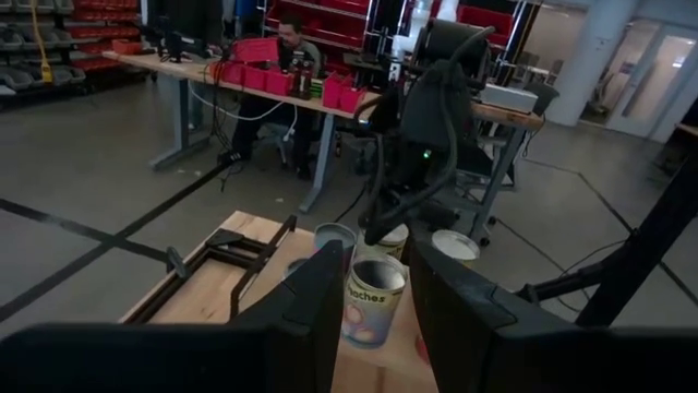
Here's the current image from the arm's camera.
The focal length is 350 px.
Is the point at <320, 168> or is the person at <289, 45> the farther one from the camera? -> the point at <320, 168>
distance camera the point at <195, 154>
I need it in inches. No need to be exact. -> 117 in
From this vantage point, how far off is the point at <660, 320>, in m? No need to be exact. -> 2.19 m
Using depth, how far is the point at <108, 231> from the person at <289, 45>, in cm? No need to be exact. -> 157 cm
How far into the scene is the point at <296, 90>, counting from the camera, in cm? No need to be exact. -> 222 cm
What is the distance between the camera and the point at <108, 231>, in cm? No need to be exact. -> 199 cm
